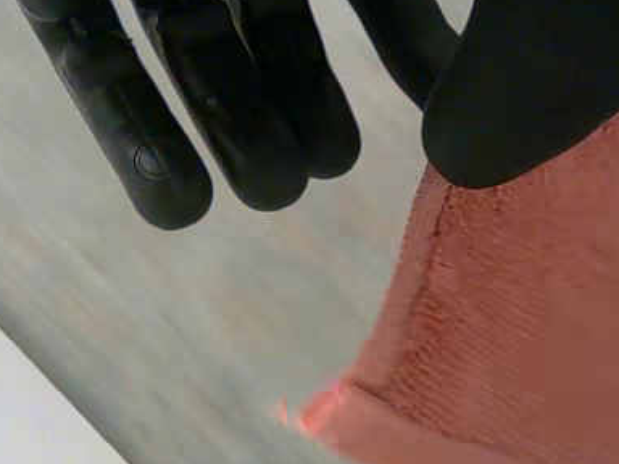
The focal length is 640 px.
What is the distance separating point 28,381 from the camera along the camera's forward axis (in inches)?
23.82

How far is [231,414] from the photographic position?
0.596 m

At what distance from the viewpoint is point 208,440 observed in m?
0.599

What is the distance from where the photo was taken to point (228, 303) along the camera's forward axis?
1.962 feet

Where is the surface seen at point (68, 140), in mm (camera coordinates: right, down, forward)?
(-236, -90, 630)

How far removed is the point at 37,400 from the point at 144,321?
11.7 centimetres

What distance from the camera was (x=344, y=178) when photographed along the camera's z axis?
58.0 cm

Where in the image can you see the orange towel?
[598, 358]

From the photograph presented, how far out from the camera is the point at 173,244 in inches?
23.96

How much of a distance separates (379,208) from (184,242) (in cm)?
18.7

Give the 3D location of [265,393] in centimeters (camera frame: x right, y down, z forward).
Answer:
(-4.0, 14.9, 59.0)

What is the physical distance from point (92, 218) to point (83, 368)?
145 millimetres

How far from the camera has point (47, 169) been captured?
63.3cm

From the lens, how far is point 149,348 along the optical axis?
0.611m

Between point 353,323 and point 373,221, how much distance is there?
0.094 m
